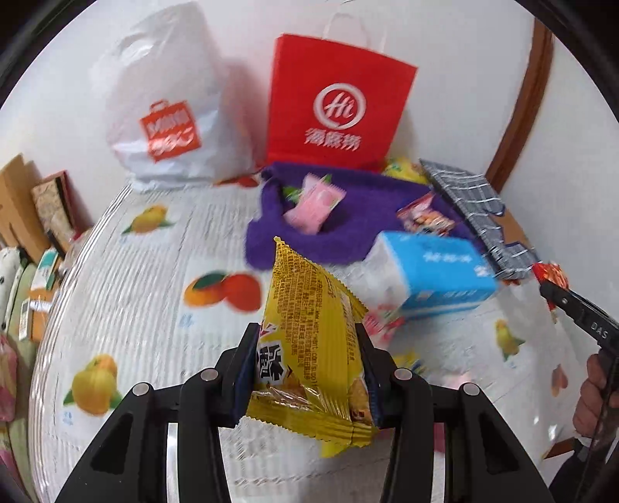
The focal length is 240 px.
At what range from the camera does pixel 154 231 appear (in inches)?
10.86

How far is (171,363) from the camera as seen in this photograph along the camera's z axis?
0.566 feet

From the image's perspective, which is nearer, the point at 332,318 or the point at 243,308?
the point at 332,318

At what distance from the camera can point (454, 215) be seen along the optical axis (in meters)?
0.37

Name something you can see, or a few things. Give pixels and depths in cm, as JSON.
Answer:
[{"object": "purple towel", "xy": [348, 217], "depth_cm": 35.7}, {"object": "pink snack", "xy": [313, 203], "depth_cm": 28.1}, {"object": "red paper bag", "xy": [337, 108], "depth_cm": 33.1}, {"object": "white plastic bag", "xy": [170, 116], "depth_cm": 25.6}, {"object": "blue tissue pack", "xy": [433, 275], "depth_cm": 21.5}, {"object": "fruit-print tablecloth", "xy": [128, 310], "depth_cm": 19.6}]

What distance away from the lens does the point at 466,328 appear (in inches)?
9.69

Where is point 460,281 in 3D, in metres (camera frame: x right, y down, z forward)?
(0.168, 0.014, 0.218)

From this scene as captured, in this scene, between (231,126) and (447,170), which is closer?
(231,126)

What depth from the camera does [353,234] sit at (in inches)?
12.88

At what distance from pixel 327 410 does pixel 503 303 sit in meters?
0.38

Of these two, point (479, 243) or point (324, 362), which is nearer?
point (324, 362)

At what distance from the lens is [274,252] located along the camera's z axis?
0.26 meters

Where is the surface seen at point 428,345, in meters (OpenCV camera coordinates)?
(0.134, 0.083, 0.225)

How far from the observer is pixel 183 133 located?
284 millimetres

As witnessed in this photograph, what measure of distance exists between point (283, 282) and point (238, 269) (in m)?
0.16

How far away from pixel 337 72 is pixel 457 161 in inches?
18.39

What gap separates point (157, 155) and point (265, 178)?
0.20 m

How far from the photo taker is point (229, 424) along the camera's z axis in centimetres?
6.1
